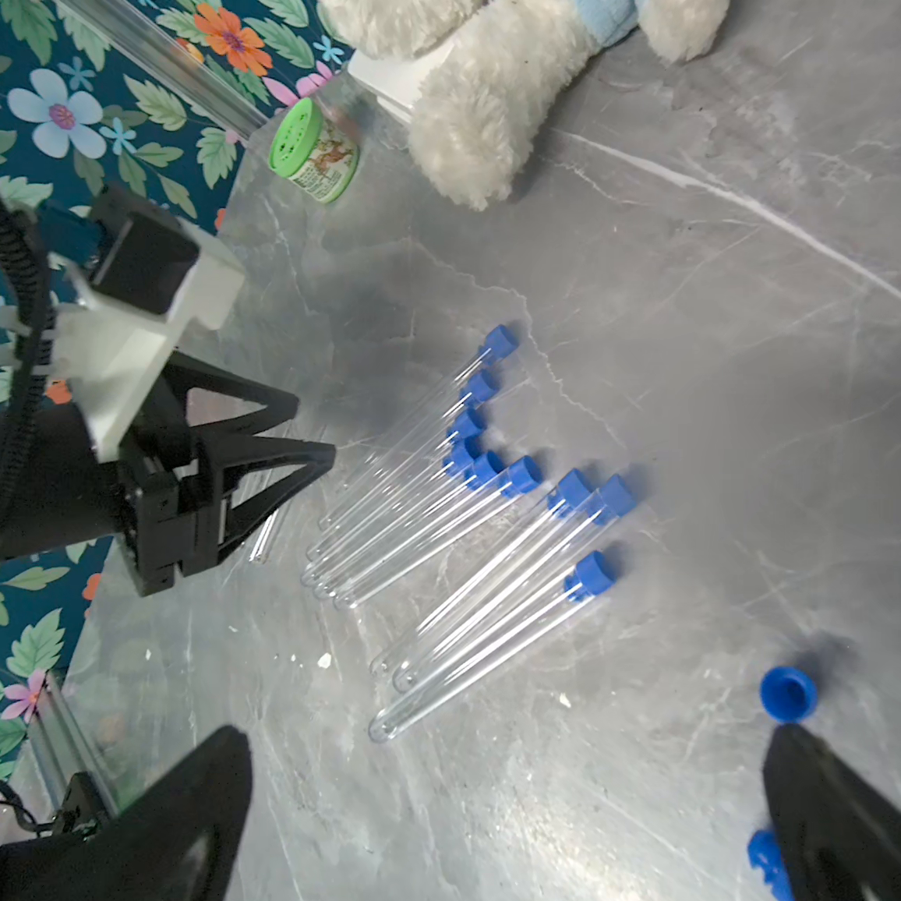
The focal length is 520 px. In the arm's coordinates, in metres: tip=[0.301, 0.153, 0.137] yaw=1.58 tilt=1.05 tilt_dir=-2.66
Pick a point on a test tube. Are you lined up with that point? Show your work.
Test tube: at (565, 598)
Going straight down, the gripper lands at: (717, 733)
Error right in the image ≈ -0.058 m
Error up in the image ≈ 0.049 m
Image right, in the arm's axes = (cos(yaw), sin(yaw)) = (cos(1.58), sin(1.58)) = (-0.009, 1.000)
Image up, in the arm's axes = (-sin(yaw), cos(yaw)) = (-1.000, -0.009)
Move = error right × image right + error up × image up = -0.058 × (-0.009, 1.000) + 0.049 × (-1.000, -0.009) = (-0.048, -0.058) m
Target = tip + move = (0.301, 0.153) + (-0.048, -0.058) = (0.253, 0.095) m
Length of the move = √((-0.048)² + (-0.058)²) = 0.075 m
Lined up (within 0.02 m)? 0.075 ≥ 0.02, so no
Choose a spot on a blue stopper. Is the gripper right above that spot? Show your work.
Blue stopper: at (789, 690)
Going straight down, the gripper lands at: (717, 733)
Error right in the image ≈ 0.026 m
Error up in the image ≈ 0.013 m
Image right, in the arm's axes = (cos(yaw), sin(yaw)) = (cos(1.58), sin(1.58)) = (-0.009, 1.000)
Image up, in the arm's axes = (-sin(yaw), cos(yaw)) = (-1.000, -0.009)
Move = error right × image right + error up × image up = 0.026 × (-0.009, 1.000) + 0.013 × (-1.000, -0.009) = (-0.013, 0.026) m
Target = tip + move = (0.301, 0.153) + (-0.013, 0.026) = (0.288, 0.179) m
Length of the move = √((-0.013)² + 0.026²) = 0.029 m
Lined up (within 0.02 m)? 0.029 ≥ 0.02, so no
